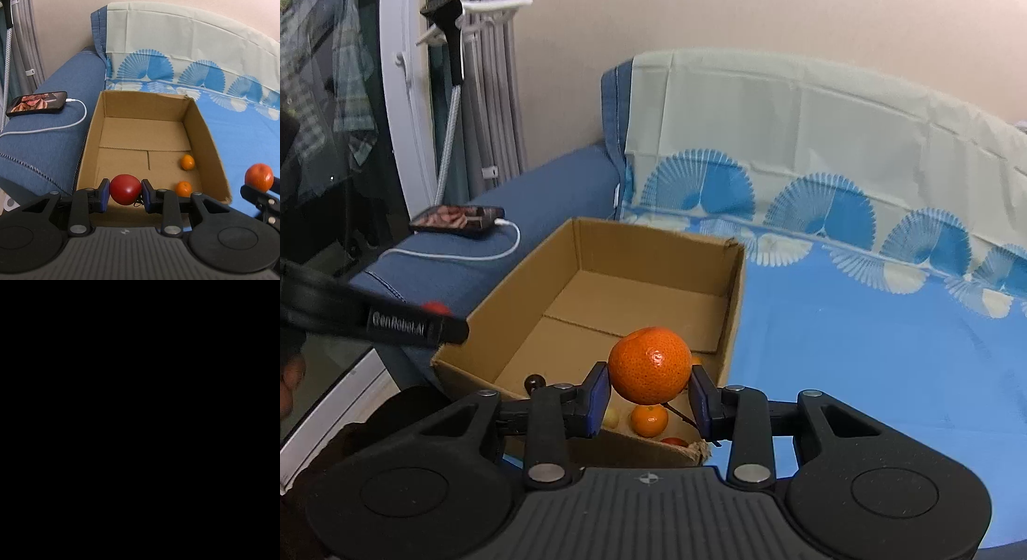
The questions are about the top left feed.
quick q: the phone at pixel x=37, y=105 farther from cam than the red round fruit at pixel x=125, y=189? yes
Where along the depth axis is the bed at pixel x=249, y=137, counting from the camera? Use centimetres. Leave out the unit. 56.7
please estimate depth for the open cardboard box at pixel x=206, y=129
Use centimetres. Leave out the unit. 38.7
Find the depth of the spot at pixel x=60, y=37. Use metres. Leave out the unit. 0.749
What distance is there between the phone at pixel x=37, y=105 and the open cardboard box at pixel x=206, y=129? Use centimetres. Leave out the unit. 42.3
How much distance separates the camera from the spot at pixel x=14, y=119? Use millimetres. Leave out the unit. 289
